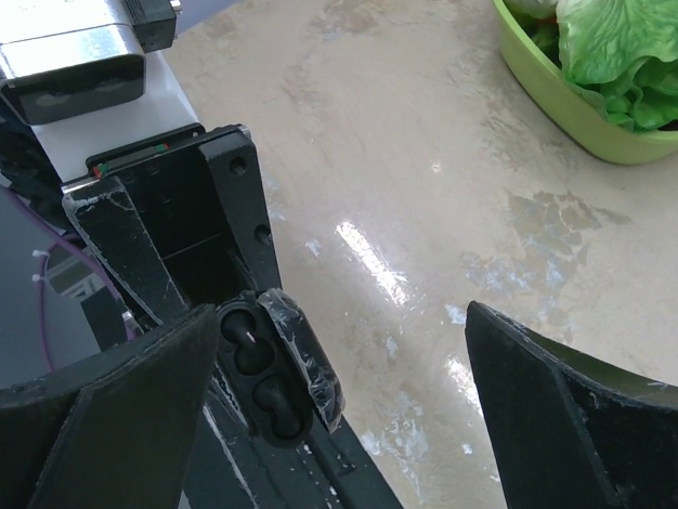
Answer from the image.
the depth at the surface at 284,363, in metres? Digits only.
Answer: 0.181
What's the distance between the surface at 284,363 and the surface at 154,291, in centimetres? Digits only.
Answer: 6.1
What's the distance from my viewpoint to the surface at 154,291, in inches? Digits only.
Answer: 6.8
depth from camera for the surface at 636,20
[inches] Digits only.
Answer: 12.5
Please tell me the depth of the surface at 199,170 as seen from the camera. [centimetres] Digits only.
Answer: 18.2
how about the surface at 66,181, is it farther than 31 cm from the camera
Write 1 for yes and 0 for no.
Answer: 0
